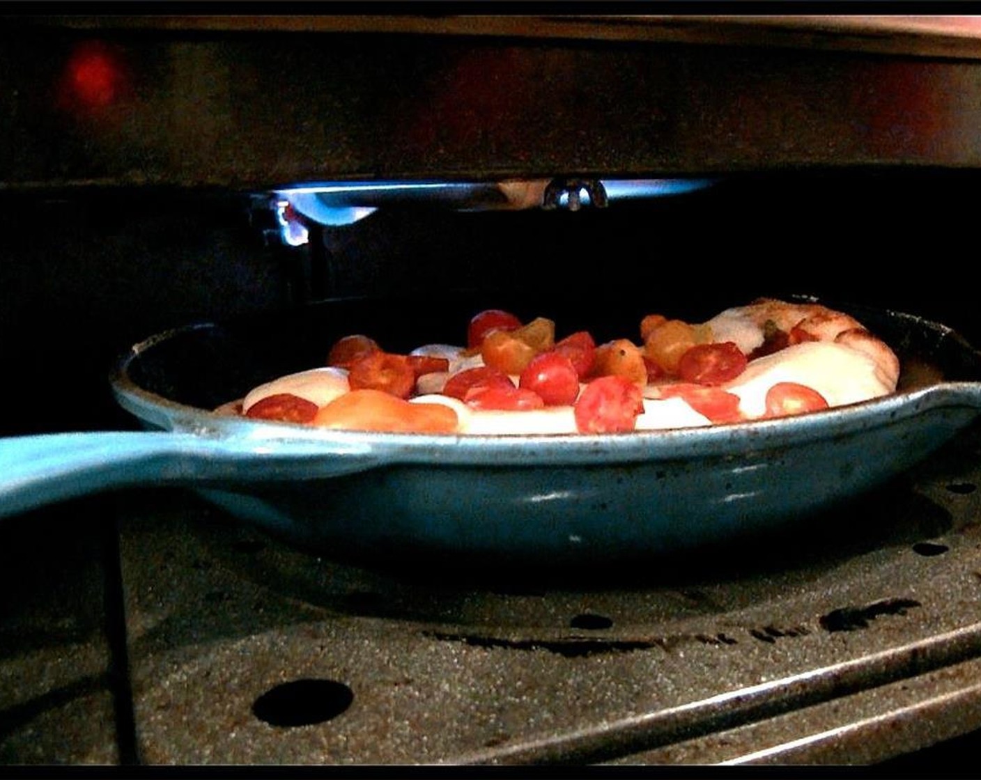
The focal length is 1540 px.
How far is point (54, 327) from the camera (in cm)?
57.6
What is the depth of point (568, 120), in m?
0.459
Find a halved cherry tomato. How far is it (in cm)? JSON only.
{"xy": [384, 414], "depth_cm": 43.5}
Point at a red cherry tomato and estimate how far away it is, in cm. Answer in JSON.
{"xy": [504, 398], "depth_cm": 46.2}
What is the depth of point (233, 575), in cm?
45.0
